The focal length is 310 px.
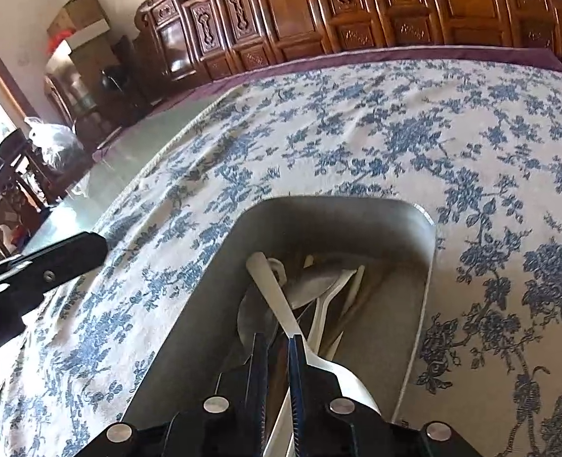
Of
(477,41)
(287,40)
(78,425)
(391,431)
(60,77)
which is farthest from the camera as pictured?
(60,77)

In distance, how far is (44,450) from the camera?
0.563 ft

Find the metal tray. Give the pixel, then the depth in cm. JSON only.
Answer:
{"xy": [422, 251], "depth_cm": 16.8}

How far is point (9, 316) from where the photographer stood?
0.250 feet

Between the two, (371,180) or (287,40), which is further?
(287,40)

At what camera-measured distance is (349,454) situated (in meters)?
0.06

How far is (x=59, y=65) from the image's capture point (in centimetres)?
136.0

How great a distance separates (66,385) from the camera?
218 mm

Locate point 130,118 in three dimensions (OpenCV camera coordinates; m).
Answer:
(-0.866, -0.666, 1.595)

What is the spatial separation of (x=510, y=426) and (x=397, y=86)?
17.35 inches

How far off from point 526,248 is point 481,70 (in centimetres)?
38.4

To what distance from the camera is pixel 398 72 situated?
0.45 metres

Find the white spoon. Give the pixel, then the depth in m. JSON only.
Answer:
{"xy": [277, 301], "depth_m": 0.170}

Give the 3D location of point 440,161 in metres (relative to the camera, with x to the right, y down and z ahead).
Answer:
(0.143, -0.064, 0.252)

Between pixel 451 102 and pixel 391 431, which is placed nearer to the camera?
pixel 391 431

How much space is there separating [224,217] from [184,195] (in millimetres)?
93

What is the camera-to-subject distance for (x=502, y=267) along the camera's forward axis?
0.541ft

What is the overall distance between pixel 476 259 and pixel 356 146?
0.598 feet

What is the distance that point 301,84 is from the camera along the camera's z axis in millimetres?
541
